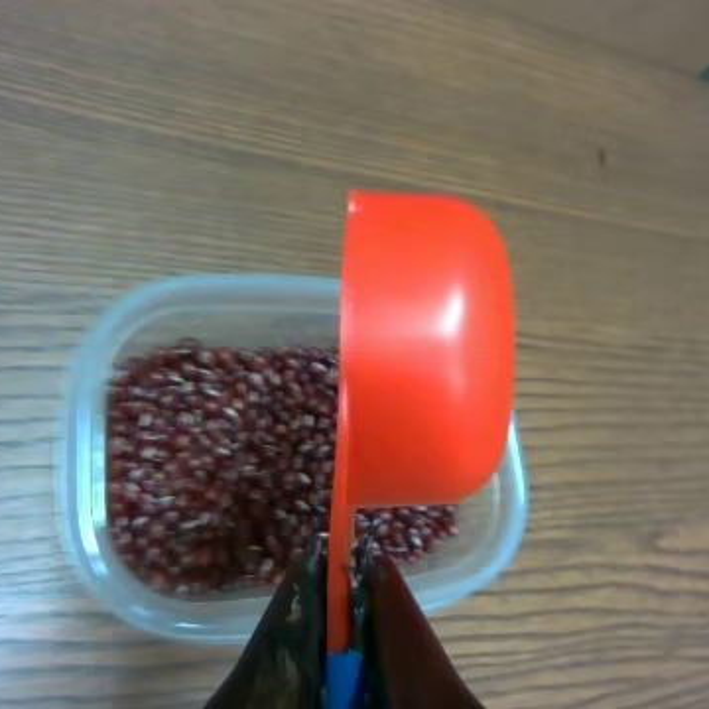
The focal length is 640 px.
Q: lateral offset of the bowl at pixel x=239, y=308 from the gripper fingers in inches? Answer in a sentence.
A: Compared with the fingertips, the bowl sits off to the side by 1.7 in to the left.
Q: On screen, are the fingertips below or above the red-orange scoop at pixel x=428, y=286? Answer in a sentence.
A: The fingertips appear below the red-orange scoop at pixel x=428, y=286 in the image.
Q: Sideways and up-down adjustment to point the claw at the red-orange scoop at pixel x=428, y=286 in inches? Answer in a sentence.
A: The horizontal and vertical correction to target the red-orange scoop is 0.4 in to the right and 1.5 in up.
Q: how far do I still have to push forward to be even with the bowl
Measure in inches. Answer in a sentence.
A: Counting only the direction the gripper points, the bowl is ahead of the jaw tips by 5.5 in.
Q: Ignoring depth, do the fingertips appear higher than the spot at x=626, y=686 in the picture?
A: Yep.
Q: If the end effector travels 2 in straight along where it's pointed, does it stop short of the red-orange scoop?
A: Nope
